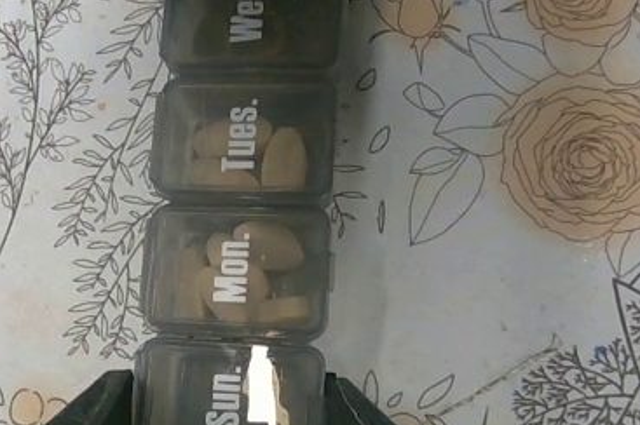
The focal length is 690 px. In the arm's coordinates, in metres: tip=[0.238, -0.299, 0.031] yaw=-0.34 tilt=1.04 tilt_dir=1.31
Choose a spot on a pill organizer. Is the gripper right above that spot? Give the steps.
Pill organizer: at (220, 408)
Spot straight below the gripper: (229, 391)
Error right in the image ≈ -0.001 m
Error up in the image ≈ -0.003 m
Image right, in the arm's axes = (cos(yaw), sin(yaw)) = (cos(-0.34), sin(-0.34)) = (0.943, -0.333)
Image up, in the arm's axes = (-sin(yaw), cos(yaw)) = (0.333, 0.943)
Move = error right · image right + error up · image up = -0.001 · (0.943, -0.333) + (-0.003) · (0.333, 0.943) = (-0.002, -0.002) m
Target = tip + move = (0.238, -0.299) + (-0.002, -0.002) = (0.236, -0.301) m
Length of the move = √((-0.002)² + (-0.002)²) = 0.003 m
Lined up (within 0.02 m)? 0.003 < 0.02, so yes
